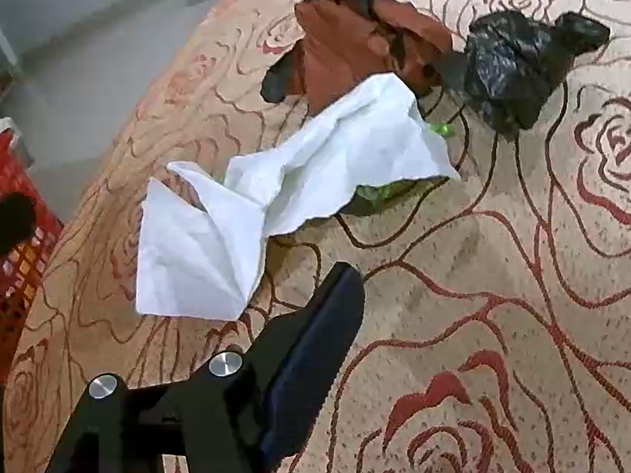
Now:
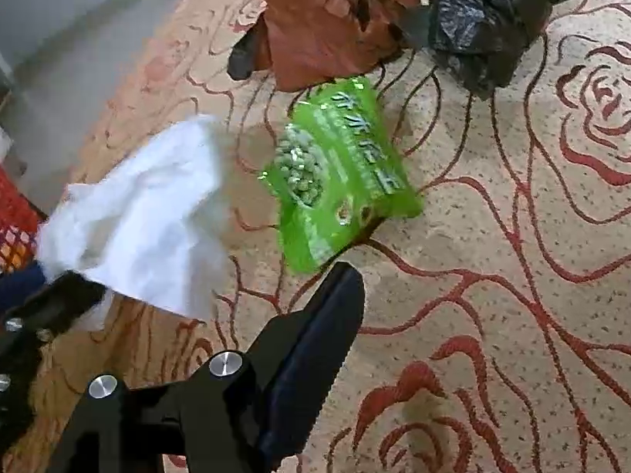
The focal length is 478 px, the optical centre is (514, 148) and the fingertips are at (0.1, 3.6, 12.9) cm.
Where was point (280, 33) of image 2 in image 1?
[316, 63]
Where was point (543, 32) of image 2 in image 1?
[564, 80]
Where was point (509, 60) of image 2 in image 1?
[534, 106]
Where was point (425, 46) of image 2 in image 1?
[459, 89]
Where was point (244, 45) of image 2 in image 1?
[278, 70]
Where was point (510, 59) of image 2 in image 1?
[535, 106]
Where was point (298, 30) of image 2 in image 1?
[336, 62]
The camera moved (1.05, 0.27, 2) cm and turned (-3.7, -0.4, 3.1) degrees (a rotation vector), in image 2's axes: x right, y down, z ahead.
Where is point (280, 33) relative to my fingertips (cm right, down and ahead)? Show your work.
Same point in image 1: (316, 63)
Lens distortion: too large to triangulate
Depth ≈ 20.2 cm
Right of the camera ≈ -11.1 cm
Down from the camera ≈ -5.5 cm
From the fingertips = (right, down, depth) - fingertips = (-11.1, -5.5, 20.2) - (0.1, 3.6, 12.9) = (-11.2, -9.1, 7.3) cm
Would the fingertips close on that exact spot? no
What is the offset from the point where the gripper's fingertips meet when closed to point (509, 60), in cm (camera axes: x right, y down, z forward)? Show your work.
Same point in image 1: (534, 106)
Lens distortion: small
Without the rotation = (534, 106) rotated by (3.7, 0.4, -3.1) degrees = (534, 74)
Disparity in x = 534 - 509 = 25 px
Pixels from centre = 534 - 514 = 20 px
Depth = (focal length · move right - pixels from centre · move ahead) / disparity = (478 · 1.05 - 20 · 2) / 25 = (501.9 - 40) / 25 = 461.9 / 25 = 18.5 cm
Right of the camera = (x - centre x) · depth / focal length = (509 - 514) · 18.5 / 478 = -0.2 cm
Down from the camera = (y - centre y) · depth / focal length = (60 - 148) · 18.5 / 478 = -3.4 cm
From the fingertips = (right, down, depth) - fingertips = (-0.2, -3.4, 18.5) - (0.1, 3.6, 12.9) = (-0.3, -7.0, 5.6) cm
Would the fingertips close on that exact spot? no
